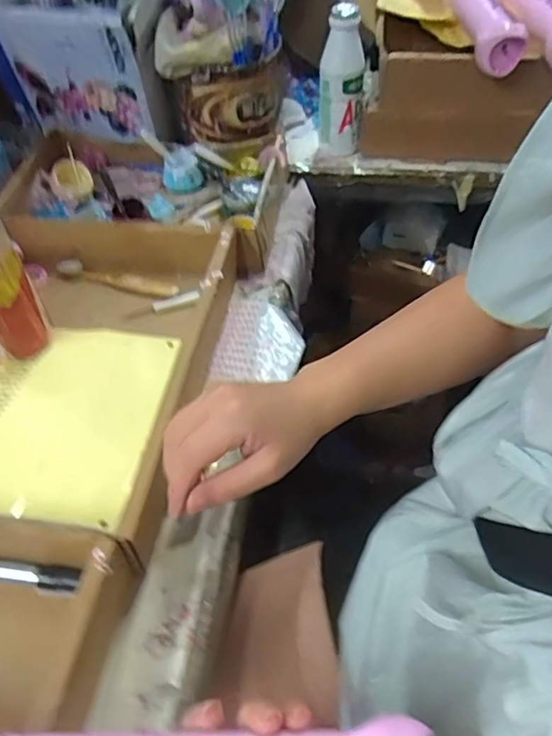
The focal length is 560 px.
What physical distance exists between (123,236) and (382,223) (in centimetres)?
57.1

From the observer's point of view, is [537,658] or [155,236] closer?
[537,658]

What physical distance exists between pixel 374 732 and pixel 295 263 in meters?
0.48

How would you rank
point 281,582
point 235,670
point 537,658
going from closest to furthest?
point 537,658 < point 235,670 < point 281,582

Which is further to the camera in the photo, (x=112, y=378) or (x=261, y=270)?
(x=261, y=270)

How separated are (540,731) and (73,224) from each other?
575 mm

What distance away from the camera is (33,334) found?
0.51 m

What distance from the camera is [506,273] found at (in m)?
0.27

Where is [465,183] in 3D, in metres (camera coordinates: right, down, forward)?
(0.230, -0.216, 0.731)

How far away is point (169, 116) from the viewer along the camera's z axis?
2.318ft

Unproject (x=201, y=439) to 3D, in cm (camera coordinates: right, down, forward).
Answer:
(-4.6, 4.5, 33.8)

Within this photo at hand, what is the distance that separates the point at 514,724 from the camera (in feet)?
0.71

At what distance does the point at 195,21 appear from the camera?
2.149 ft

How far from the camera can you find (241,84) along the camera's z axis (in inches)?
26.36

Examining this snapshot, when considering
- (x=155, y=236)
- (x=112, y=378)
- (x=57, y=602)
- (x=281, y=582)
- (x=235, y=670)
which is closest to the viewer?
(x=57, y=602)

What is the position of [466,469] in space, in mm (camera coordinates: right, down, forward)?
(101, 55, 291)

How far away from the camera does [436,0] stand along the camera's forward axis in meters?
0.84

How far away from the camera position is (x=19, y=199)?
0.64 metres

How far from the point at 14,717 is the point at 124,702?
0.214 feet

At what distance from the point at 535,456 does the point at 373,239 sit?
0.84 meters

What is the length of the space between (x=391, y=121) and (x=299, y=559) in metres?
0.53

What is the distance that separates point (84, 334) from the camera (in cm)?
53.2

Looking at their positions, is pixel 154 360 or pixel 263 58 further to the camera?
pixel 263 58
